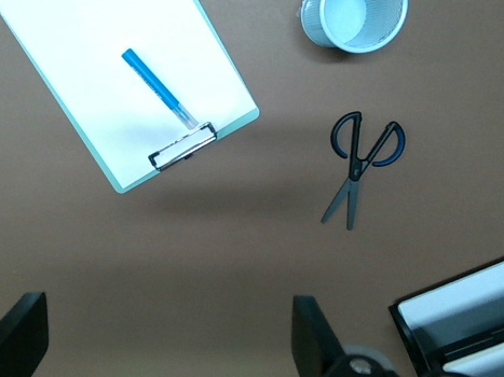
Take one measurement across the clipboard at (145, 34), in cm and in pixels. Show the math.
Physical size ≈ 22.0 cm
Edges: (54, 94), (198, 1)
Size in the image = √((198 - 54)² + (94 - 1)²) = 171 px
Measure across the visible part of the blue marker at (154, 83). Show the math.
Physical size ≈ 12.8 cm
Edges: (126, 52), (194, 127)
Size in the image = √((194 - 126)² + (127 - 52)²) = 101 px
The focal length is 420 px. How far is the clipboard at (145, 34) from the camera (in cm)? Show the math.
Depth = focal length · physical size / size in the image = 420 · 22.0 / 171 = 54.0 cm
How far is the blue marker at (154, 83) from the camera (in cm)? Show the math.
Depth = focal length · physical size / size in the image = 420 · 12.8 / 101 = 53.2 cm
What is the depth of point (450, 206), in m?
0.57
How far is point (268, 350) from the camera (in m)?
0.63
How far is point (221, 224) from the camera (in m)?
0.58
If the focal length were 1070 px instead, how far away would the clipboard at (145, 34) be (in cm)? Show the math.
Depth = focal length · physical size / size in the image = 1070 · 22.0 / 171 = 137.7 cm
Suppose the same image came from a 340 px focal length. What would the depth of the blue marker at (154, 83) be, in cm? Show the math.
Depth = focal length · physical size / size in the image = 340 · 12.8 / 101 = 43.1 cm
